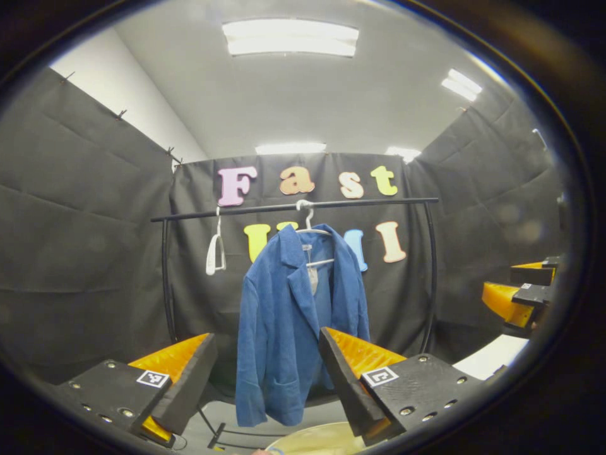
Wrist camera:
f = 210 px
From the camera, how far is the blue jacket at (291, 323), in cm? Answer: 42.9cm
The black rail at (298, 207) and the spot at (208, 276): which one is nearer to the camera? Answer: the black rail at (298, 207)
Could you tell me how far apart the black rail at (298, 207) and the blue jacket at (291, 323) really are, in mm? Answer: 363mm
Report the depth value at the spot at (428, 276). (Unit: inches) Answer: 44.6in
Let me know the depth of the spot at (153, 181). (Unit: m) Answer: 1.087m
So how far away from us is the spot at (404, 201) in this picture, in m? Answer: 0.634m
